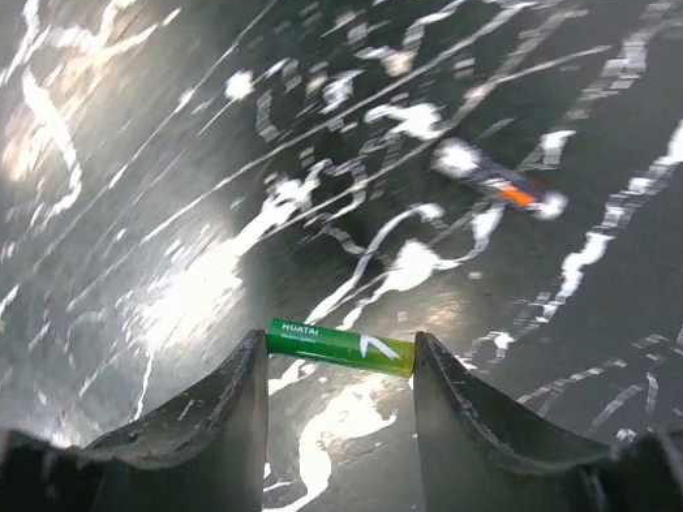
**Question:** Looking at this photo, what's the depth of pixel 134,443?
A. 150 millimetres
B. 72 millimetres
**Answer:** B

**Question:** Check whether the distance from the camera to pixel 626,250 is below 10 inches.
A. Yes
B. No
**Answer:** A

